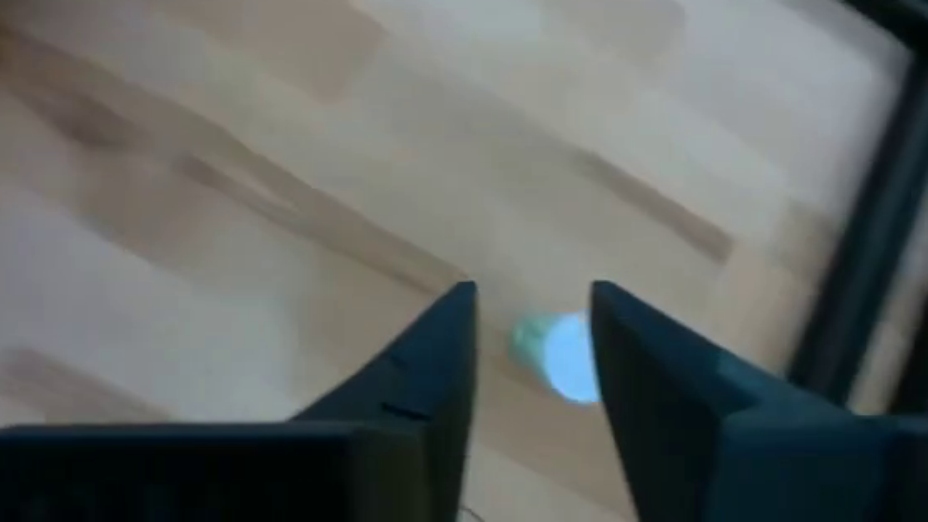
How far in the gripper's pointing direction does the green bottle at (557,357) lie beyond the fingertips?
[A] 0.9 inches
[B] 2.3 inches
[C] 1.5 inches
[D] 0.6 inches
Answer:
B
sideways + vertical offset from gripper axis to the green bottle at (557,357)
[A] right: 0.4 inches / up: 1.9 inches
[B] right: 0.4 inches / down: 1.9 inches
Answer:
B
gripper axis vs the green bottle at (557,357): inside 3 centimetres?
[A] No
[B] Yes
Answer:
A
